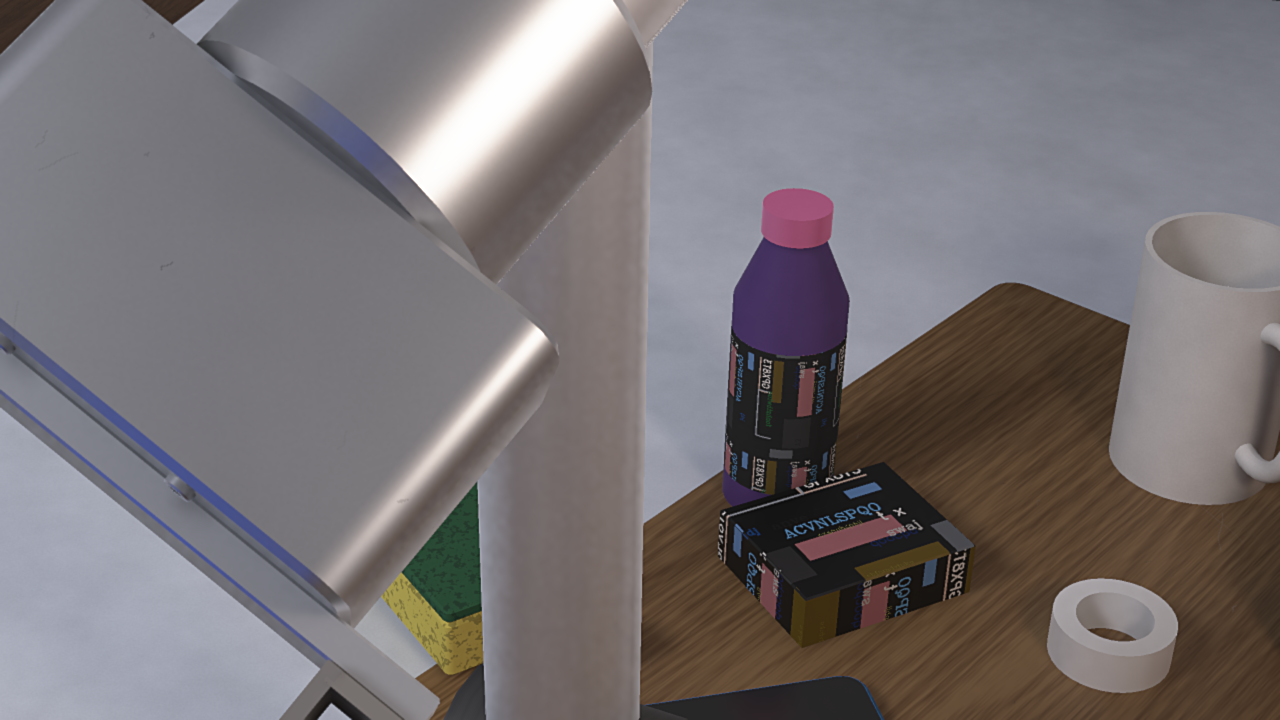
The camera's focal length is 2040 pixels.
For this image, determine the depth of the box at <844, 553>. Answer in centimeters.
85 centimetres.
How far from the camera would you say the bottle at <786, 353> is in centimeters?
87 centimetres.
Please compare the point at <221, 547> and the point at <804, 490> and say which is nearer to the camera.
The point at <221, 547>.
